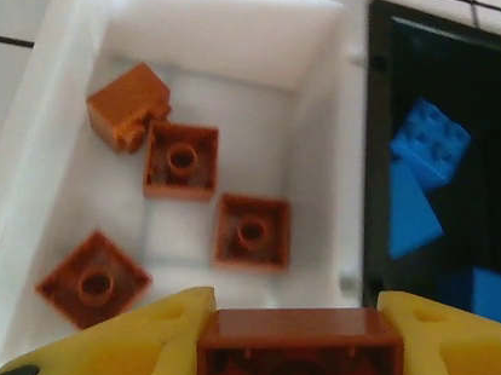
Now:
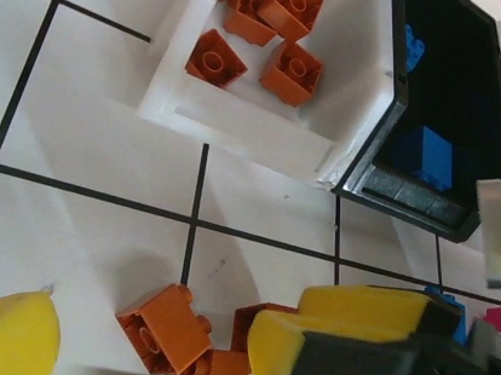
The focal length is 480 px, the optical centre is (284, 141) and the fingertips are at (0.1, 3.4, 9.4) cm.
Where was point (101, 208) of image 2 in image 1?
out of view
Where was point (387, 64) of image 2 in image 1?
[349, 263]
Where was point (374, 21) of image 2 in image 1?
[332, 179]
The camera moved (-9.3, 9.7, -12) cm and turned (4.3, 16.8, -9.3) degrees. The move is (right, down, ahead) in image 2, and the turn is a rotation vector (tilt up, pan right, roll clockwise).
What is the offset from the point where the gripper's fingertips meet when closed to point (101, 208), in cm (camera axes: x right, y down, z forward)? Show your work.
In image 1: out of view, so can't triangulate
Depth by eye ≈ 23.0 cm
Right of the camera = (x - centre x) * depth / focal length = (101 - 284) * 23.0 / 480 = -8.8 cm
Down from the camera = (y - centre y) * depth / focal length = (208 - 141) * 23.0 / 480 = 3.2 cm
From the fingertips = (right, down, depth) - fingertips = (-8.8, 3.2, 23.0) - (0.1, 3.4, 9.4) = (-8.9, -0.2, 13.6) cm
Between the fingers? no
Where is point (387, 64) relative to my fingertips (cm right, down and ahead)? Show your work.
In image 1: (349, 263)
Lens distortion: small
Without the rotation = (349, 263) rotated by (-4.3, -16.8, 9.3) degrees = (183, 301)
Parallax in y = 301 - 64 = 237 px
Pixels from centre = 301 - 141 = 160 px
Depth = (focal length * move down - pixels from centre * move ahead) / parallax = (480 * 9.7 - 160 * (-12)) / 237 = (4656 - (-1920)) / 237 = 6576 / 237 = 27.7 cm
Right of the camera = (x - centre x) * depth / focal length = (387 - 284) * 27.7 / 480 = 5.9 cm
Down from the camera = (y - centre y) * depth / focal length = (64 - 141) * 27.7 / 480 = -4.4 cm
From the fingertips = (right, down, depth) - fingertips = (5.9, -4.4, 27.7) - (0.1, 3.4, 9.4) = (5.8, -7.8, 18.3) cm
Between the fingers? no
